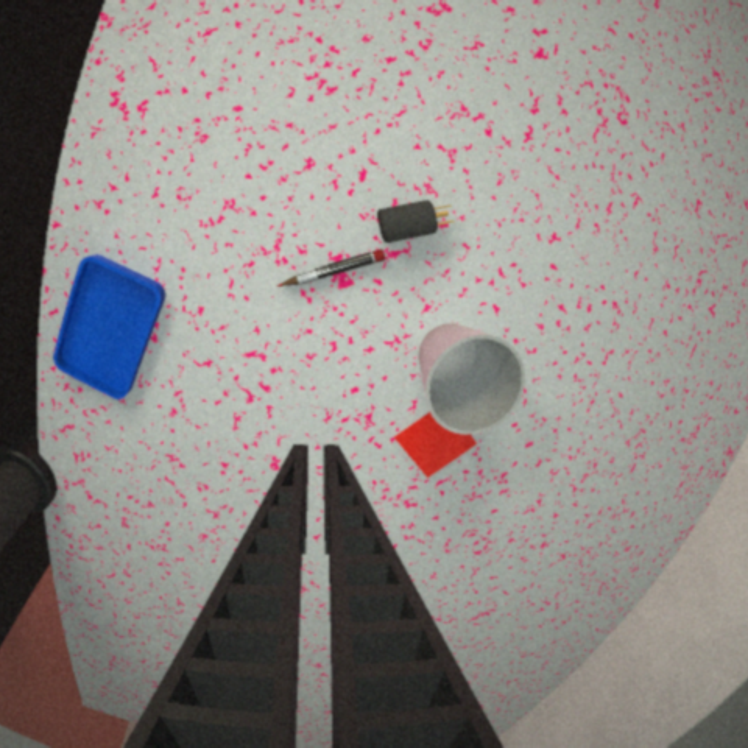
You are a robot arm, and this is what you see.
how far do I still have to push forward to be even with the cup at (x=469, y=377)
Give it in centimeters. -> 26.3 centimeters
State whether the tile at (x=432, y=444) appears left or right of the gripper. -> right
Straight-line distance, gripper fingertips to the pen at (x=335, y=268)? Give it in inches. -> 10.5 inches
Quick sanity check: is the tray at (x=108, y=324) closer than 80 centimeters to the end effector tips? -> yes
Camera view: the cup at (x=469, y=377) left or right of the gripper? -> right
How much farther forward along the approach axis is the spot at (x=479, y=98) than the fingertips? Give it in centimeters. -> 27.9 centimeters
